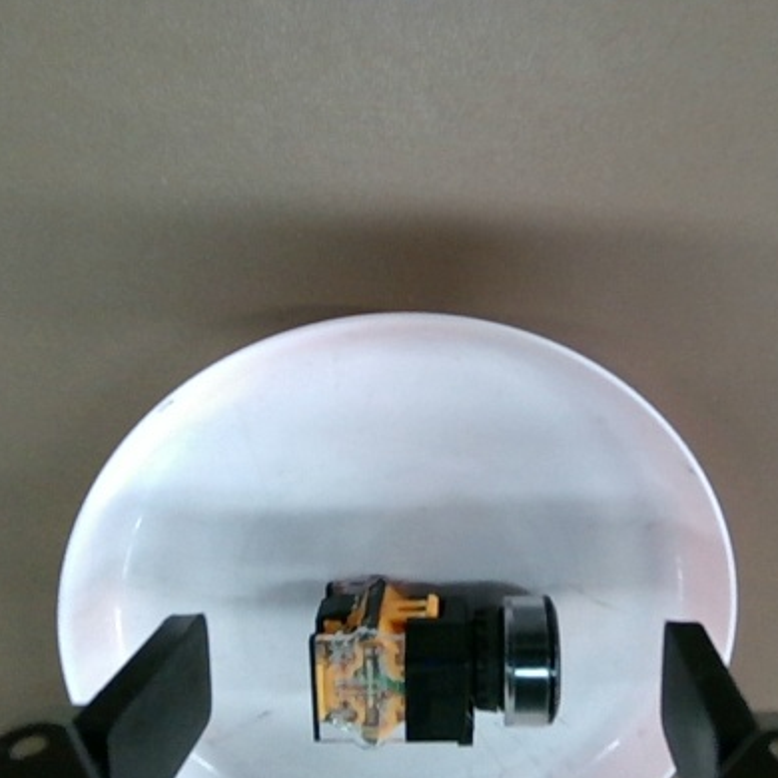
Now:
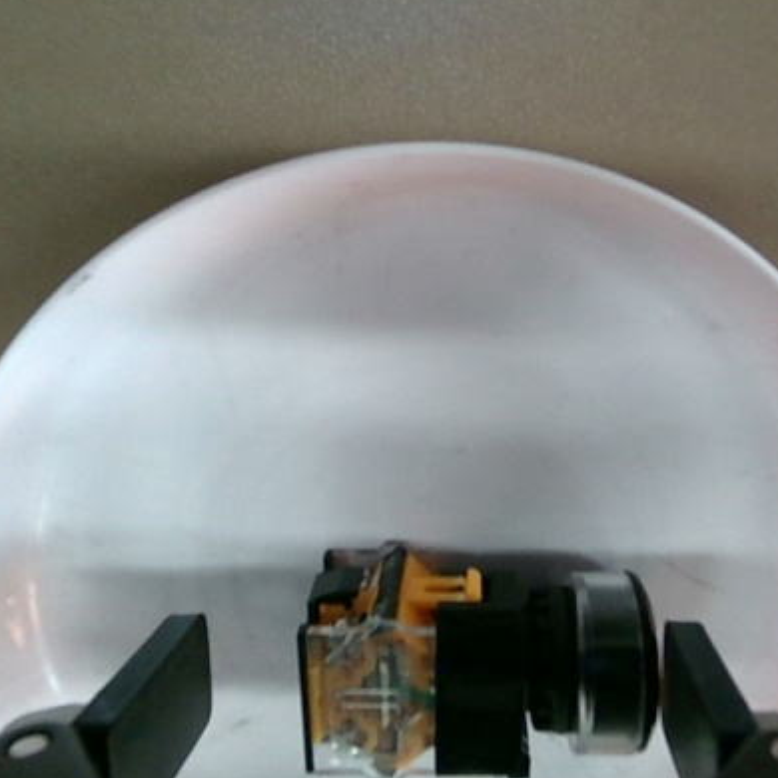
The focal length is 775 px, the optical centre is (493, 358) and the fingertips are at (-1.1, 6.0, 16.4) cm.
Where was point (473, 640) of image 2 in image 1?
[432, 644]
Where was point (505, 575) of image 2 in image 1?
[456, 599]
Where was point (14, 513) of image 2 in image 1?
[109, 560]
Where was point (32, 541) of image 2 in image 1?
[120, 579]
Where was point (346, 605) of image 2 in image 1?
[342, 621]
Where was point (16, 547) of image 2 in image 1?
[109, 583]
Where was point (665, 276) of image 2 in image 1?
[565, 392]
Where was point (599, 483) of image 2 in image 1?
[525, 533]
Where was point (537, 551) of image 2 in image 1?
[482, 581]
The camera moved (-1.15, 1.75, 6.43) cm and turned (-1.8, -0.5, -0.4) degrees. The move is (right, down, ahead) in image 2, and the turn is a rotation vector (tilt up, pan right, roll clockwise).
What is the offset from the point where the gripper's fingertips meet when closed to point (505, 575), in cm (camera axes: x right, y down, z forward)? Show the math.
Same point in image 1: (456, 599)
Lens distortion: small
Corrected for the turn = (456, 599) rotated by (1.8, 0.5, 0.4) degrees = (462, 572)
Shift in x = 462 - 505 = -43 px
Pixels from centre = 462 - 493 = -31 px
Depth = (focal length · move right - pixels from centre · move ahead) / shift = (775 · (-1.15) - (-31) · 6.43) / (-43) = (-891.25 - (-199.33)) / (-43) = -691.92 / (-43) = 16.1 cm
Right of the camera = (x - centre x) · depth / focal length = (505 - 493) · 16.1 / 775 = 0.2 cm
Down from the camera = (y - centre y) · depth / focal length = (575 - 358) · 16.1 / 775 = 4.5 cm
From the fingertips = (right, down, depth) - fingertips = (0.2, 4.5, 16.1) - (-1.1, 6.0, 16.4) = (1.3, -1.5, -0.3) cm
If I closed now, would that point be between the fingertips? maybe
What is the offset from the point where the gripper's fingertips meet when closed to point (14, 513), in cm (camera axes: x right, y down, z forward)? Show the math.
Same point in image 1: (109, 560)
Lens distortion: small
Corrected for the turn = (109, 560) rotated by (1.8, 0.5, 0.4) degrees = (119, 531)
Shift in x = 119 - 14 = 105 px
Pixels from centre = 119 - 493 = -374 px
Depth = (focal length · move right - pixels from centre · move ahead) / shift = (775 · (-1.15) - (-374) · 6.43) / 105 = (-891.25 - (-2404.82)) / 105 = 1513.57 / 105 = 14.4 cm
Right of the camera = (x - centre x) · depth / focal length = (14 - 493) · 14.4 / 775 = -8.9 cm
Down from the camera = (y - centre y) · depth / focal length = (513 - 358) · 14.4 / 775 = 2.9 cm
From the fingertips = (right, down, depth) - fingertips = (-8.9, 2.9, 14.4) - (-1.1, 6.0, 16.4) = (-7.8, -3.1, -2.0) cm
If I closed now, would that point be between the fingertips? no
